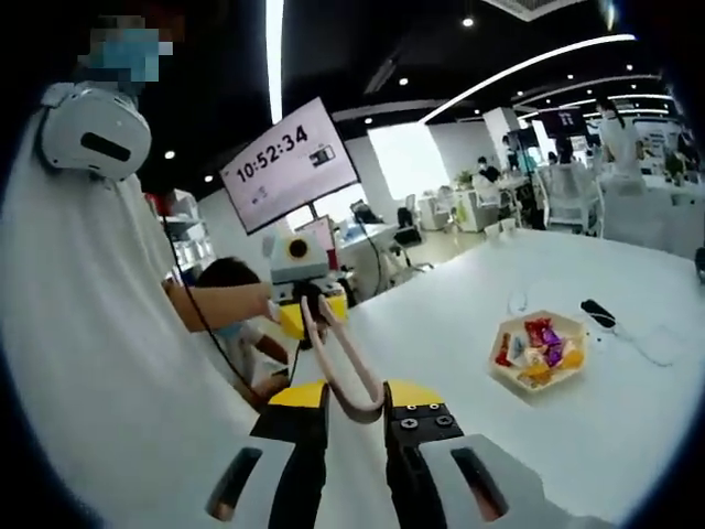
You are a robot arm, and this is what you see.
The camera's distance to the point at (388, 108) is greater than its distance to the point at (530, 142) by 1.37 metres.
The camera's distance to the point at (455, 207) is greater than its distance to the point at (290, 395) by 3.83 metres.
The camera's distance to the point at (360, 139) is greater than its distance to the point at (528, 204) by 1.54 metres.
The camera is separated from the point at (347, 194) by 4.81 metres.
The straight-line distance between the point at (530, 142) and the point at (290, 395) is 4.14 metres.
